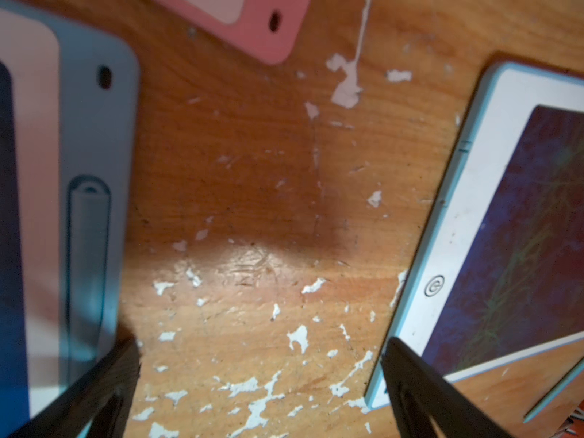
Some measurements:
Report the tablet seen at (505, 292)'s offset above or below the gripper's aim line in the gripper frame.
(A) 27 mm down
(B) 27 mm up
A

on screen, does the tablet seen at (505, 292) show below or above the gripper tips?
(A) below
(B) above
B

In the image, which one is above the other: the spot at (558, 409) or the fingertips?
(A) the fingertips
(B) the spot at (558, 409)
A

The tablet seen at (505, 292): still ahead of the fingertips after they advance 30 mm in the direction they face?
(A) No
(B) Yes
B

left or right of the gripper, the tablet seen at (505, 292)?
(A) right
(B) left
A

